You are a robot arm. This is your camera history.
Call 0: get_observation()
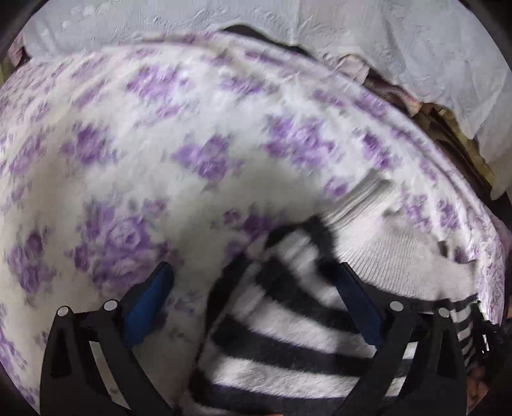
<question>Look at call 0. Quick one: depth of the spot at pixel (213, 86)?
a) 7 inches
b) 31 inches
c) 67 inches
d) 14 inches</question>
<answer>a</answer>
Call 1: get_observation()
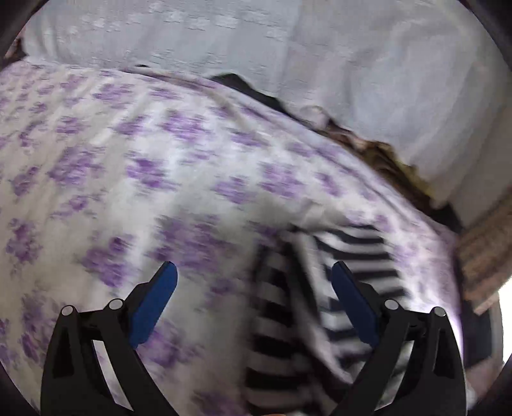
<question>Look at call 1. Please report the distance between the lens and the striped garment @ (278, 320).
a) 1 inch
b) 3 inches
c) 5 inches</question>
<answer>c</answer>
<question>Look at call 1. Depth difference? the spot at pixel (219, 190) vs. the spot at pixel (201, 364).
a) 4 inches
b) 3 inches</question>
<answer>a</answer>
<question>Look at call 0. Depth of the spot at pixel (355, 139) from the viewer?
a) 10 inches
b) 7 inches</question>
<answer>b</answer>
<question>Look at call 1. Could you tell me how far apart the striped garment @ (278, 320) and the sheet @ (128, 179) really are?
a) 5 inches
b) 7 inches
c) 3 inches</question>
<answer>b</answer>
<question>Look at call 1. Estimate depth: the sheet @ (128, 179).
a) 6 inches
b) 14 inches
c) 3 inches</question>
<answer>a</answer>
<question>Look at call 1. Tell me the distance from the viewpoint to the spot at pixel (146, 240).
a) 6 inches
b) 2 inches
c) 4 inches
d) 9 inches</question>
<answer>a</answer>
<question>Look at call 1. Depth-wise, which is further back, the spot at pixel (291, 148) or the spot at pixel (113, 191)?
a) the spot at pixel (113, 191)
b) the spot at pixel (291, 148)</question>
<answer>b</answer>
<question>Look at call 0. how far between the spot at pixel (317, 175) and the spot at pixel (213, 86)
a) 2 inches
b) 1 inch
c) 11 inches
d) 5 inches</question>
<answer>d</answer>
